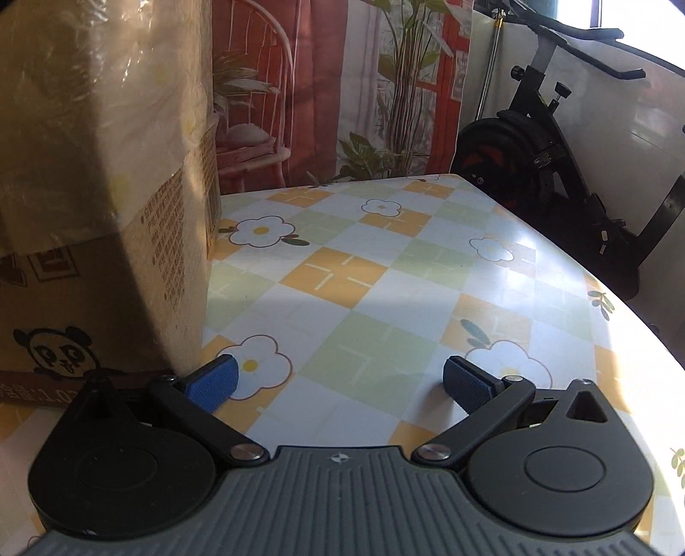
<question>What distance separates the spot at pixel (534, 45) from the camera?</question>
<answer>It's roughly 80.6 cm from the lens.</answer>
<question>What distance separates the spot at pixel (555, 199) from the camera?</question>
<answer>It's roughly 80.5 cm from the lens.</answer>
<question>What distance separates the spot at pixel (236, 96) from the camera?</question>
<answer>It's roughly 48.6 cm from the lens.</answer>
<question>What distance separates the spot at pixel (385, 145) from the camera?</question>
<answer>It's roughly 71.9 cm from the lens.</answer>
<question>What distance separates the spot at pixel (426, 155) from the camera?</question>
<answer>It's roughly 79.2 cm from the lens.</answer>
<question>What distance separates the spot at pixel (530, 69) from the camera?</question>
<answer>It's roughly 69.7 cm from the lens.</answer>
